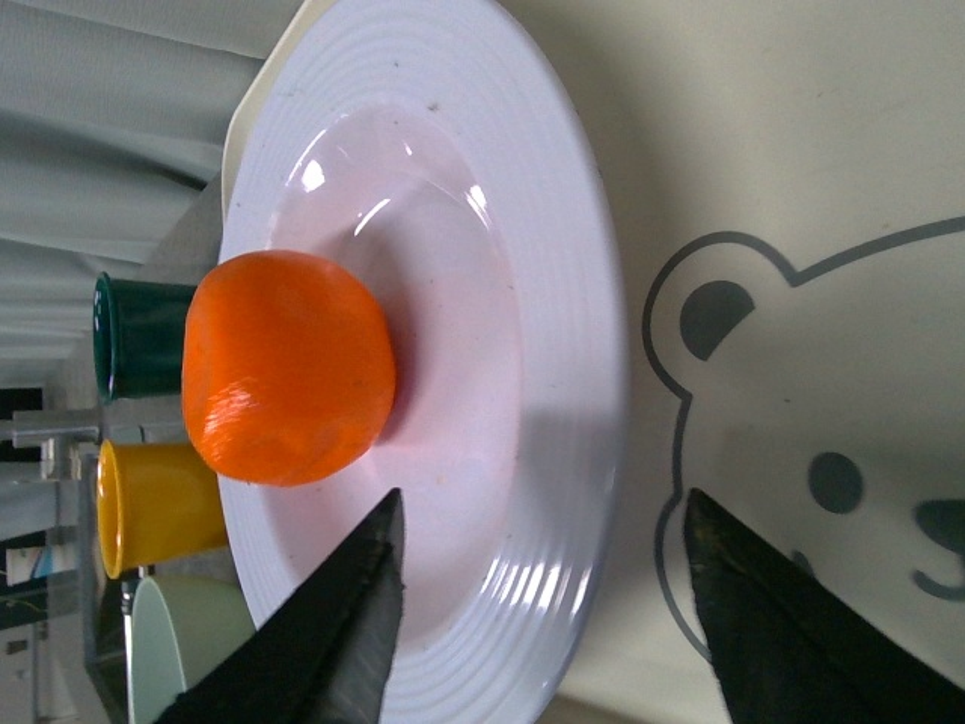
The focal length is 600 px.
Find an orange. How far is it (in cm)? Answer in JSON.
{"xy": [290, 362], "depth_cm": 16.2}
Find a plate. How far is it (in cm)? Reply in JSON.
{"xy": [416, 154], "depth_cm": 17.8}
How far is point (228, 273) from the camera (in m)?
0.17
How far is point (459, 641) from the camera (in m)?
0.14
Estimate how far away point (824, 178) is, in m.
0.10
